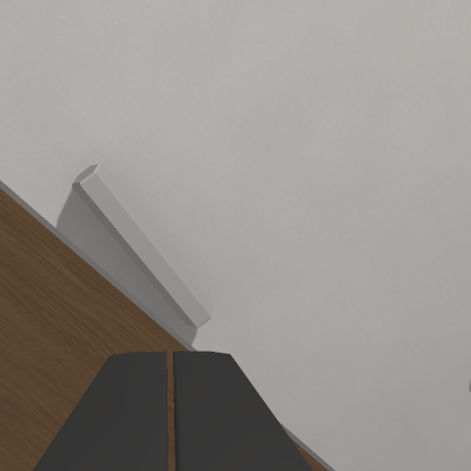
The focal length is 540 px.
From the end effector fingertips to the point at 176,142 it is 68mm.
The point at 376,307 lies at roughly 163mm from the camera.
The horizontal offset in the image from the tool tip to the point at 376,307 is 64mm right.
